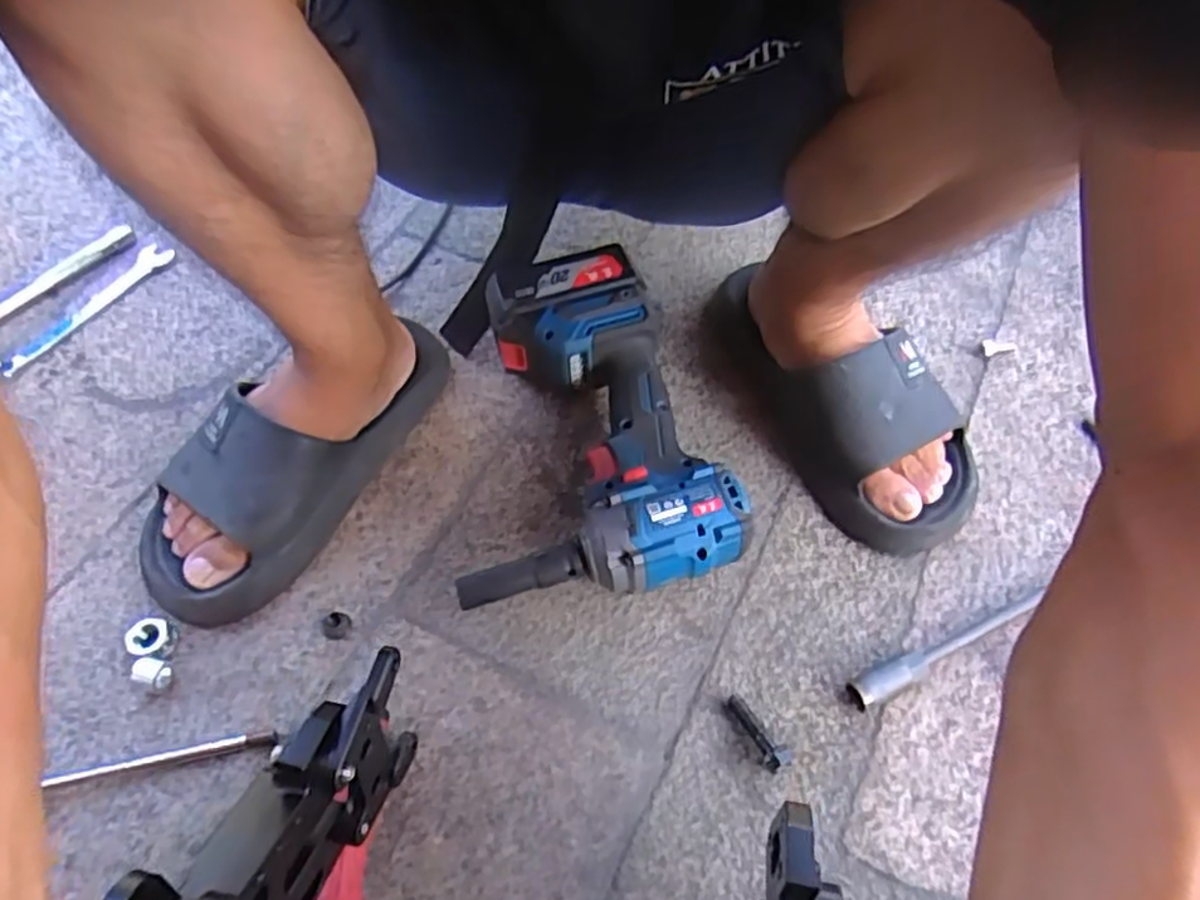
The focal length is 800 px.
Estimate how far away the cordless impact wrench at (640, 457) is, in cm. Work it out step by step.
Edges: (612, 243), (612, 591)
Real size across the view ≈ 24.0 cm
Size in the image = 591 - 243 = 348 px
Depth = focal length * real size / size in the image = 800 * 24.0 / 348 = 55.2 cm
